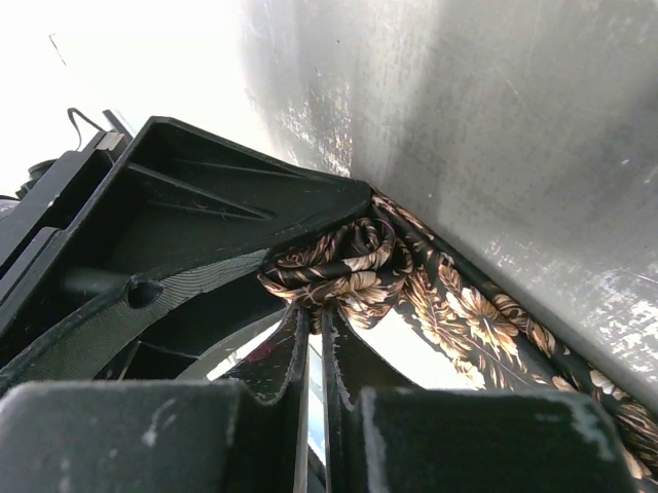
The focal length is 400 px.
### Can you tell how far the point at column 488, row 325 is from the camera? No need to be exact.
5 inches

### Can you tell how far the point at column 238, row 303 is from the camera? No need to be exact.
6 inches

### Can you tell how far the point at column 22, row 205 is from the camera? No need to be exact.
5 inches

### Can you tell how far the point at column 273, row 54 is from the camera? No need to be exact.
6 inches

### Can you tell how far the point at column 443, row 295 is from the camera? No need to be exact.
5 inches

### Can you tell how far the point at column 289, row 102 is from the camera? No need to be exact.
6 inches

